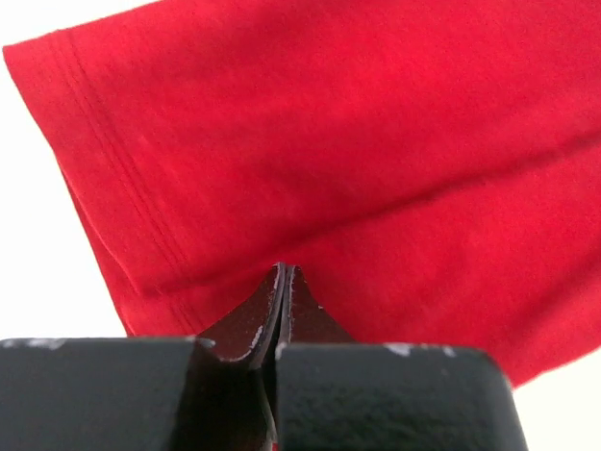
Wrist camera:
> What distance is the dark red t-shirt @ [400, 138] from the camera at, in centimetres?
About 16.3 centimetres.
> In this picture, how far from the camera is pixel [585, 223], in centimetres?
About 18.4 centimetres.
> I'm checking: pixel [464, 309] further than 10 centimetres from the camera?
Yes.
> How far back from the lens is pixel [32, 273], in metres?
About 0.154 metres.
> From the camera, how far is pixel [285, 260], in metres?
About 0.159 metres.
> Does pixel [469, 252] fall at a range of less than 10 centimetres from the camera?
No.
